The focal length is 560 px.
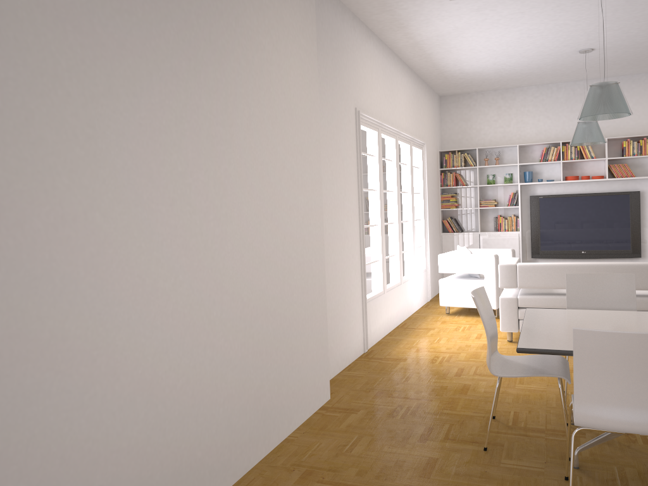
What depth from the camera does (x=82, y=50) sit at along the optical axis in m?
2.15

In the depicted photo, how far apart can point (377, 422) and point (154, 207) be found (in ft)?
7.52

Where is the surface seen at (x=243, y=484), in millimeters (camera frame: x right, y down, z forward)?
(-443, 1389, 3078)

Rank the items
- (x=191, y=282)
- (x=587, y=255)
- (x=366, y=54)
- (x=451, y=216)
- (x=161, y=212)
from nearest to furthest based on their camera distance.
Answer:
(x=161, y=212)
(x=191, y=282)
(x=366, y=54)
(x=587, y=255)
(x=451, y=216)

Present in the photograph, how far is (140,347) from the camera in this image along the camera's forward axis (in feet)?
7.91

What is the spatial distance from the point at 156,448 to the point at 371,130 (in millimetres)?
4571

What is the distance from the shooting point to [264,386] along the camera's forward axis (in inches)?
135

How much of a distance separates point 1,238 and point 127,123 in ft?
2.50

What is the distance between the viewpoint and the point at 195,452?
2.77 meters

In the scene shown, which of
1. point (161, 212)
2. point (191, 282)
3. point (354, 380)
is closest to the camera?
point (161, 212)

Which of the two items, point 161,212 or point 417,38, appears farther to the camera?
point 417,38

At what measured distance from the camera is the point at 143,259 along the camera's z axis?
2446mm

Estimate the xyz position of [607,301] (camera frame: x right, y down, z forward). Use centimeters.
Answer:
(213, 53, 421)

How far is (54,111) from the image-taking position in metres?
2.02

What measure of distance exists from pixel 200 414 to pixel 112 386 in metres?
0.67

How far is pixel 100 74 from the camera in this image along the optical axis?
2233 mm

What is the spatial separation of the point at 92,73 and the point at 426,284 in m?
7.20

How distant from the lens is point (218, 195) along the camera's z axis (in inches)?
118

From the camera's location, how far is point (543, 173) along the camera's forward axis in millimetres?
9576

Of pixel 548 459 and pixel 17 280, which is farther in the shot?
pixel 548 459

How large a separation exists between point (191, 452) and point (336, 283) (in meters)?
2.59

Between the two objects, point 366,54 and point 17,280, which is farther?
point 366,54

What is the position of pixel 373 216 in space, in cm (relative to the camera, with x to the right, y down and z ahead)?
(56, -17, 638)
